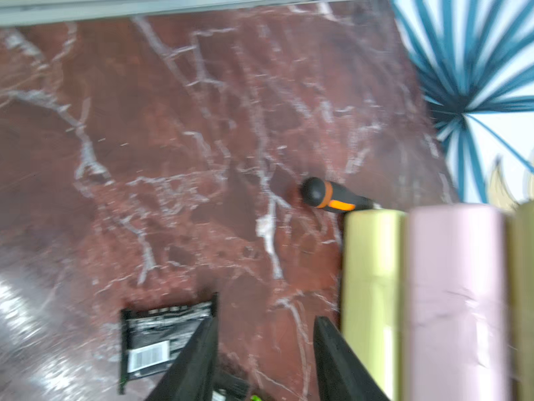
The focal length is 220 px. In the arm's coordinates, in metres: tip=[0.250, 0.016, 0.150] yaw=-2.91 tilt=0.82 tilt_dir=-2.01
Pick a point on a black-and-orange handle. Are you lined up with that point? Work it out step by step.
Black-and-orange handle: at (326, 195)
Where the gripper would land if lowered straight down: (186, 277)
Offset right in the image ≈ 0.140 m
Offset up in the image ≈ 0.077 m
Image right, in the arm's axes = (cos(yaw), sin(yaw)) = (cos(-2.91), sin(-2.91)) = (-0.973, -0.230)
Image up, in the arm's axes = (-sin(yaw), cos(yaw)) = (0.230, -0.973)
Move = offset right × image right + offset up × image up = 0.140 × (-0.973, -0.230) + 0.077 × (0.230, -0.973) = (-0.119, -0.107) m
Target = tip + move = (0.250, 0.016) + (-0.119, -0.107) = (0.131, -0.091) m
Length of the move = √((-0.119)² + (-0.107)²) = 0.160 m
Lined up (within 0.02 m)? 0.160 ≥ 0.02, so no
